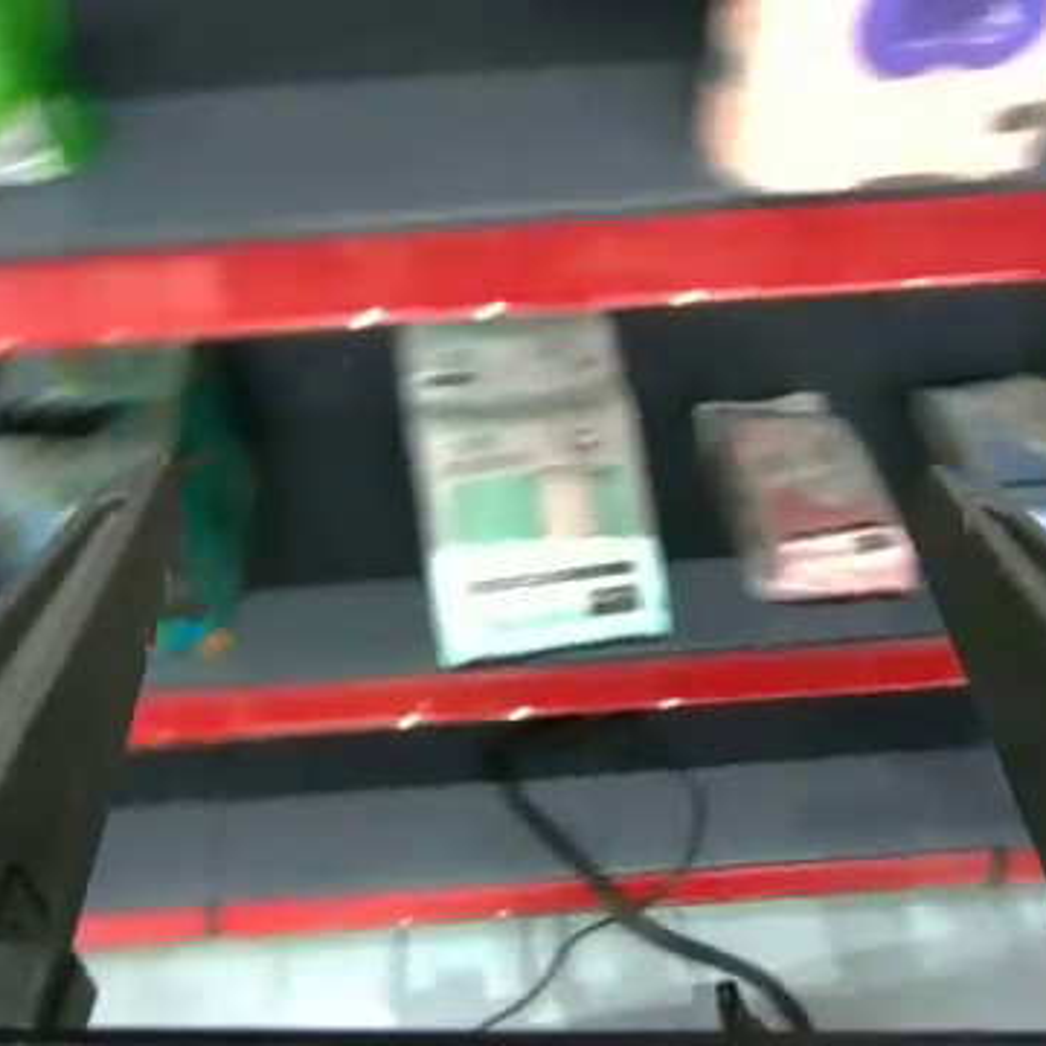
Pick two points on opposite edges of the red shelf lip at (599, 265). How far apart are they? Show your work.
Actual size: about 3.8 cm
Edge pixels: (596, 219), (603, 306)
Size in the image = sqrt((603 - 596)^2 + (306 - 219)^2) = 87 px
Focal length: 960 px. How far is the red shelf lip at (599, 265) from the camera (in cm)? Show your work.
Distance from the camera = focal length * actual size / size in the image = 960 * 3.8 / 87 = 41.9 cm
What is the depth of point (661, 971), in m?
1.05
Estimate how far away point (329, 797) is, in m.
1.01
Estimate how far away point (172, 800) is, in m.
1.00
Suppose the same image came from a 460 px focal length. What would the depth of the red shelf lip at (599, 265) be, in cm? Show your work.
Distance from the camera = focal length * actual size / size in the image = 460 * 3.8 / 87 = 20.1 cm
